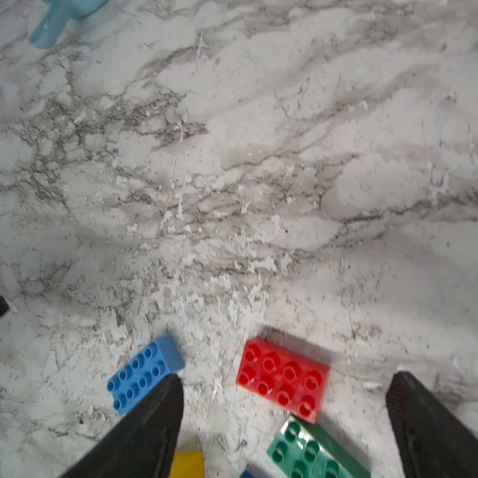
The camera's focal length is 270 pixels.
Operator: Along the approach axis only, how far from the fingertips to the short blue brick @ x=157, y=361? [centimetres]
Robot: 10cm.
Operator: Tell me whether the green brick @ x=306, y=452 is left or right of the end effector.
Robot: Right.
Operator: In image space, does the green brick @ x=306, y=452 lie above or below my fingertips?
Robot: Below.
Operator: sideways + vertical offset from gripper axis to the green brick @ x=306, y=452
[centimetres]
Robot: Right: 2cm, down: 11cm.
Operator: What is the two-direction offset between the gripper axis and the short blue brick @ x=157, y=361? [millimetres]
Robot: Left: 106mm, down: 103mm.
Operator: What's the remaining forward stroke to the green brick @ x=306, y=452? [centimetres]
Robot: 4cm.
